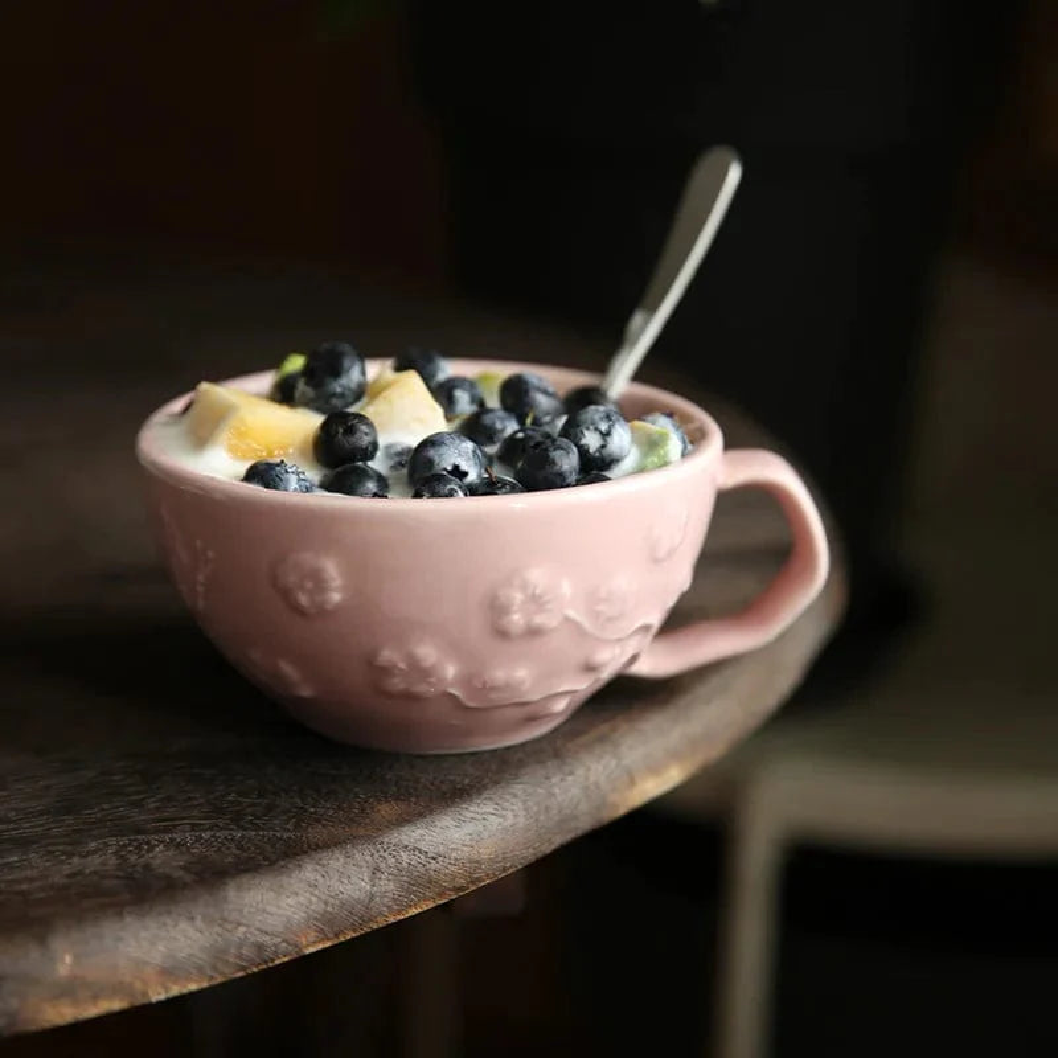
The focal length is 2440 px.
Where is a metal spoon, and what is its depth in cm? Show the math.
Location: (676, 258)
Endpoints: (612, 398), (729, 147)
Size in the image = sqrt((729 - 612)**2 + (398 - 147)**2) = 277 px
Physical size ~ 6.9 cm
Distance = focal length * physical size / size in the image = 2440 * 6.9 / 277 = 60.8 cm
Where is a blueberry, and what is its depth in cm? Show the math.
Location: (446, 458)
Endpoints: (409, 459), (484, 459)
Size in the image = 484 - 409 = 75 px
Physical size ~ 1.6 cm
Distance = focal length * physical size / size in the image = 2440 * 1.6 / 75 = 52.1 cm
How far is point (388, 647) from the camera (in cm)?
50.7
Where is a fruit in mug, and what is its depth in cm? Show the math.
Location: (249, 423)
Endpoints: (188, 410), (311, 438)
Size in the image = sqrt((311 - 188)**2 + (438 - 410)**2) = 126 px
Physical size ~ 2.7 cm
Distance = focal length * physical size / size in the image = 2440 * 2.7 / 126 = 52.3 cm
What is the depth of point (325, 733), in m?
0.53
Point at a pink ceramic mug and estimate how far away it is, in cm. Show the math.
Location: (470, 589)
Endpoints: (184, 599), (824, 568)
Size in the image = sqrt((824 - 184)**2 + (599 - 568)**2) = 641 px
Physical size ~ 13.4 cm
Distance = focal length * physical size / size in the image = 2440 * 13.4 / 641 = 51.0 cm
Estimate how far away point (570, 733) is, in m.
0.54
